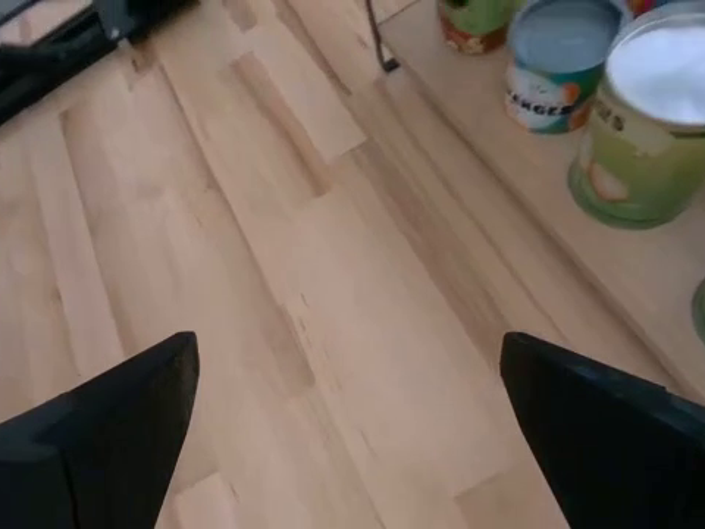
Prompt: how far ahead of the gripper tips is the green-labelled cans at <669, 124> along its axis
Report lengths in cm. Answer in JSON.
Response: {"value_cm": 11.4}

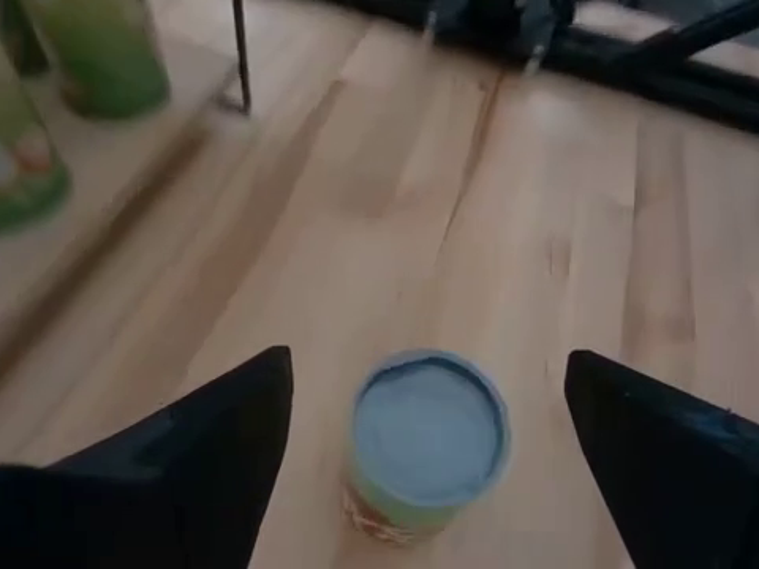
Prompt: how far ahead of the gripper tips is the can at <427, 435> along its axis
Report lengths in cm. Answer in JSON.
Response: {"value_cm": 7.5}

